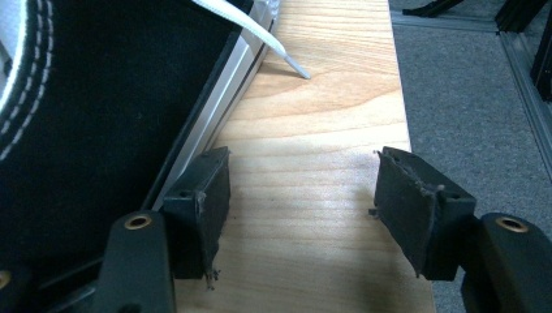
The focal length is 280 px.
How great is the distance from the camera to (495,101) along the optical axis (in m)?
0.905

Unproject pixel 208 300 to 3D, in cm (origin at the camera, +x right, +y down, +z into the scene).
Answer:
(-2.3, 5.1, 10.0)

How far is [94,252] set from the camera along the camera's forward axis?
0.072 metres

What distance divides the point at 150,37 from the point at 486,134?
101.9 cm

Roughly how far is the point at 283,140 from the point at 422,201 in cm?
6.8

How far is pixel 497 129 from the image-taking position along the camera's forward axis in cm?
85.2

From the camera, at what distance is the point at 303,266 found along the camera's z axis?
0.340ft

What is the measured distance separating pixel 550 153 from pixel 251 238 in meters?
1.069

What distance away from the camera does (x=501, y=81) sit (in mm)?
942

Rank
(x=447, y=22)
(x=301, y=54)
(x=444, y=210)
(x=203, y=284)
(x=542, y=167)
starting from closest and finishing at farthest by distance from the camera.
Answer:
(x=444, y=210) → (x=203, y=284) → (x=301, y=54) → (x=542, y=167) → (x=447, y=22)

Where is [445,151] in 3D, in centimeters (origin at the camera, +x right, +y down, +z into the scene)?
(50.0, -1.6, 82.0)

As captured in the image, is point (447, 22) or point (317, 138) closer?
point (317, 138)

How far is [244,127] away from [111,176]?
0.064m

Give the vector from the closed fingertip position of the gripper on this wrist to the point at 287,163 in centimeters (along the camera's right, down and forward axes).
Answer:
(-0.4, -0.6, 0.9)

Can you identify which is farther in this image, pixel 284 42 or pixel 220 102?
pixel 284 42

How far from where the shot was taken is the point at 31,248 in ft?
0.211

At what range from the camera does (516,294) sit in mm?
47

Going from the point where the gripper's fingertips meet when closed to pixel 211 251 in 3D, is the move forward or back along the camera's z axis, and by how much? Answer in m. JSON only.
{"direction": "back", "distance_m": 0.039}

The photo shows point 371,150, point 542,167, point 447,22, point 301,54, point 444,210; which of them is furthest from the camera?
point 447,22

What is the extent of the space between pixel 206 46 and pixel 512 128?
3.493 ft

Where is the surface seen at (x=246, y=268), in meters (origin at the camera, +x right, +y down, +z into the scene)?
(-0.010, 0.041, 0.104)

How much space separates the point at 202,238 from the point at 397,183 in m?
0.056

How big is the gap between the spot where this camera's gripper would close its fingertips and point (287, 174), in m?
0.008

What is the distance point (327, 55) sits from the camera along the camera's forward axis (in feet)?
0.494

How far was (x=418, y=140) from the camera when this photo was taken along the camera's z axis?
84.0 cm

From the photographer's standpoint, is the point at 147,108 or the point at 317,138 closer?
the point at 147,108

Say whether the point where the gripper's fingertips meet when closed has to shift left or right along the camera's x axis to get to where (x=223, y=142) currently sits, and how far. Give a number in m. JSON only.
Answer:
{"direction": "left", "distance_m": 0.032}
